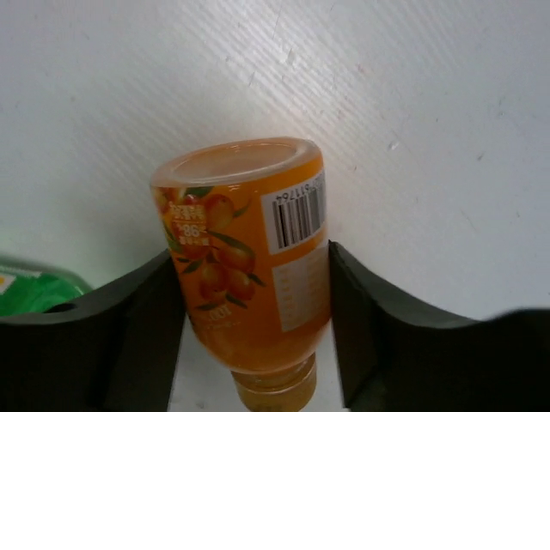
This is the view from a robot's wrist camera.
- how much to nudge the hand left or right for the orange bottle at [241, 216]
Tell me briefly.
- Roughly 0.3 centimeters to the left for the orange bottle at [241, 216].
